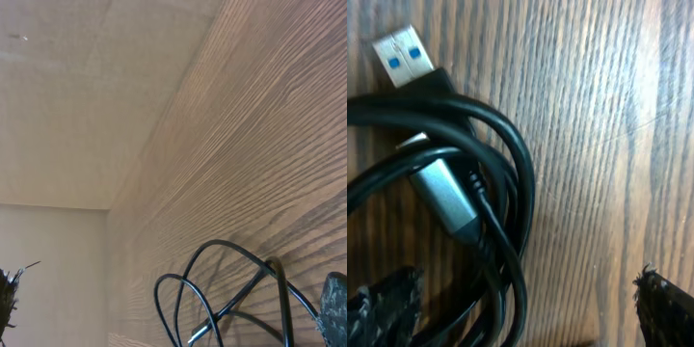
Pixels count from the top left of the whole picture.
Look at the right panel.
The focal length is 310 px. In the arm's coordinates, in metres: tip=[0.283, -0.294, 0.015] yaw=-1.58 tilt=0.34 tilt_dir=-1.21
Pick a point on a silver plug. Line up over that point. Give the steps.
Silver plug: at (447, 200)
Spot straight below the gripper: (520, 265)
Gap right in the image ≈ -0.022 m
Gap up in the image ≈ 0.028 m
Image right, in the arm's axes = (cos(yaw), sin(yaw)) = (cos(-1.58), sin(-1.58)) = (-0.009, -1.000)
Image up, in the arm's axes = (-sin(yaw), cos(yaw)) = (1.000, -0.009)
Move = gap right · image right + gap up · image up = -0.022 · (-0.009, -1.000) + 0.028 · (1.000, -0.009) = (0.028, 0.022) m
Target = tip + move = (0.283, -0.294) + (0.028, 0.022) = (0.311, -0.272) m
Length of the move = √(0.028² + 0.022²) = 0.036 m
Lined up to begin with (within 0.02 m)? 0.036 ≥ 0.02, so no
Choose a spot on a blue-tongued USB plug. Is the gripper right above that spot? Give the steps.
Blue-tongued USB plug: at (404, 58)
Spot straight below the gripper: (520, 265)
Gap right in the image ≈ -0.030 m
Gap up in the image ≈ 0.065 m
Image right, in the arm's axes = (cos(yaw), sin(yaw)) = (cos(-1.58), sin(-1.58)) = (-0.009, -1.000)
Image up, in the arm's axes = (-sin(yaw), cos(yaw)) = (1.000, -0.009)
Move = gap right · image right + gap up · image up = -0.030 · (-0.009, -1.000) + 0.065 · (1.000, -0.009) = (0.065, 0.029) m
Target = tip + move = (0.283, -0.294) + (0.065, 0.029) = (0.348, -0.265) m
Length of the move = √(0.065² + 0.029²) = 0.071 m
Lined up (within 0.02 m)? 0.071 ≥ 0.02, so no
